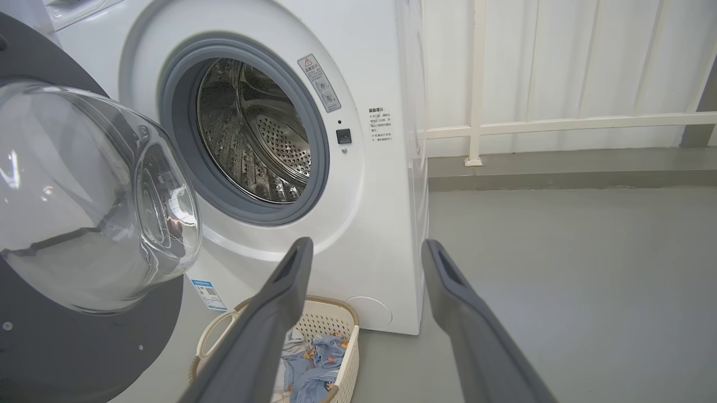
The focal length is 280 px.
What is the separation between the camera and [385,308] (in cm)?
55.4

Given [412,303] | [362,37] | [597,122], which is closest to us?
[362,37]

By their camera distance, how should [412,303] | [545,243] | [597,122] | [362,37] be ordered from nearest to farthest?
1. [362,37]
2. [412,303]
3. [545,243]
4. [597,122]

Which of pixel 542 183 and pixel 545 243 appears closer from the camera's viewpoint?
pixel 545 243

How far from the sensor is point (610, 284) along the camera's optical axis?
0.636m

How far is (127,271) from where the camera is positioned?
0.904 feet

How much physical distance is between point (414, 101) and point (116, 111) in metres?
0.380

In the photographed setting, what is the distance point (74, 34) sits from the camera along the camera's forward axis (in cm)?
42.7

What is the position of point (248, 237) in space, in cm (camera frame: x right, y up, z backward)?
(-22.6, -7.4, -58.2)

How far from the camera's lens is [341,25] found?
325 millimetres

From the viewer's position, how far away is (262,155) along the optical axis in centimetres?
81.0

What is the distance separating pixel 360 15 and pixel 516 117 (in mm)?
978

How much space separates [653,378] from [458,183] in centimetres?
79.2

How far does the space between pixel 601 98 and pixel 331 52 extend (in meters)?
1.101

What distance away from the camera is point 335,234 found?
1.654ft

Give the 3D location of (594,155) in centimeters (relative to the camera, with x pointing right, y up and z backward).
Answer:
(96.4, 19.3, -108.5)

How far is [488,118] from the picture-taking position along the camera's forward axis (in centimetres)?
109.3

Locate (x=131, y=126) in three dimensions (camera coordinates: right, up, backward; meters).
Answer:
(-0.248, 0.085, -0.297)

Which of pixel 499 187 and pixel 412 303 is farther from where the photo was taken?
pixel 499 187

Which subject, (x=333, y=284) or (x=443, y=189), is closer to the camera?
(x=333, y=284)

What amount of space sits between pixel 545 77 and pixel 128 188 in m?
1.226

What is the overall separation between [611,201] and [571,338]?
2.173ft

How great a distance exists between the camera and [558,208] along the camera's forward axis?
951 mm
